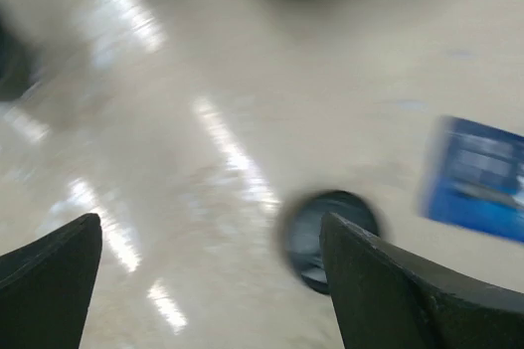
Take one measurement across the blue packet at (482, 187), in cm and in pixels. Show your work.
Physical size ≈ 10.1 cm
Edge pixels: (472, 228), (497, 129)
Size in pixels = √((497 − 472)² + (228 − 129)²) = 102 px
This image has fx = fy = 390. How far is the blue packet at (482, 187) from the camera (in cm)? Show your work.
Distance from the camera = focal length × physical size ÷ size in pixels = 390 × 10.1 ÷ 102 = 38.6 cm
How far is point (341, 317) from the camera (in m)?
0.124
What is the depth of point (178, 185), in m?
0.367
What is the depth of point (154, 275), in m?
0.371
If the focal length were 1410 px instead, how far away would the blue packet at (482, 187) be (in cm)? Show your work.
Distance from the camera = focal length × physical size ÷ size in pixels = 1410 × 10.1 ÷ 102 = 139.6 cm
